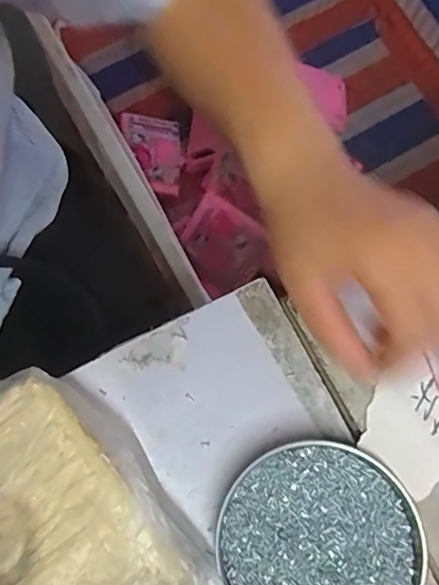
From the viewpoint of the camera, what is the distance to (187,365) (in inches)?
15.06

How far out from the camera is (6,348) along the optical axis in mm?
423

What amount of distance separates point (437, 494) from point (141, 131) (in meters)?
0.907

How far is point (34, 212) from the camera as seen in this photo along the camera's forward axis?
464mm

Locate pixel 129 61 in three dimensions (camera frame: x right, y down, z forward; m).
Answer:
(-0.185, -0.460, 1.045)

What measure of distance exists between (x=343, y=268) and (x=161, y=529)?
0.201m

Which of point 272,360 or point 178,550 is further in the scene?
point 272,360

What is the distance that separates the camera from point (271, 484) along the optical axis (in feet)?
1.162

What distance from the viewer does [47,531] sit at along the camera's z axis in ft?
1.046

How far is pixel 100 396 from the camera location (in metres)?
0.369

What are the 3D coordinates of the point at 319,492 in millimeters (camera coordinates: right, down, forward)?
(68, 140, 356)

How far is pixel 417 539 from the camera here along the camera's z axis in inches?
13.89

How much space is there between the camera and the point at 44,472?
327 millimetres

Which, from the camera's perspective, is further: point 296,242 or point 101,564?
point 101,564

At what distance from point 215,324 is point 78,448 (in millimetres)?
137

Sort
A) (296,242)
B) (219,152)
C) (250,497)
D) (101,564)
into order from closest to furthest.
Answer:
(296,242) → (101,564) → (250,497) → (219,152)

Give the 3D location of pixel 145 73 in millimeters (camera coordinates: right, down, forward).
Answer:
(-153, -438, 1052)

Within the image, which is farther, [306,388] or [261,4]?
[306,388]

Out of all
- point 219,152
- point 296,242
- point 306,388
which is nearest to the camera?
point 296,242

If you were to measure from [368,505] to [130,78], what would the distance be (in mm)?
948

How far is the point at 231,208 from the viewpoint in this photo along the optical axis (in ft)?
3.191

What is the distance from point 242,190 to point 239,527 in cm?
76.2

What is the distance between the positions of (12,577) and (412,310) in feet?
0.979
